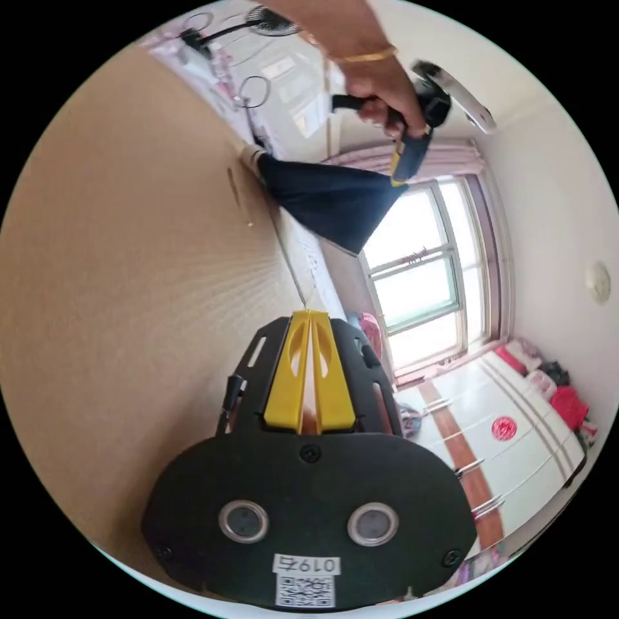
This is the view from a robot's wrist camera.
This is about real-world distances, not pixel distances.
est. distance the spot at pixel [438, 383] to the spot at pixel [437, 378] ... 17 cm
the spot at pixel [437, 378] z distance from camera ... 281 cm
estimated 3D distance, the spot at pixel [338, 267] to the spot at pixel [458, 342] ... 310 cm
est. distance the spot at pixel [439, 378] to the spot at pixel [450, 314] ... 127 cm
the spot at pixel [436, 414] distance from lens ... 217 cm
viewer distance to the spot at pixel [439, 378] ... 278 cm
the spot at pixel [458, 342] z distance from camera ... 314 cm
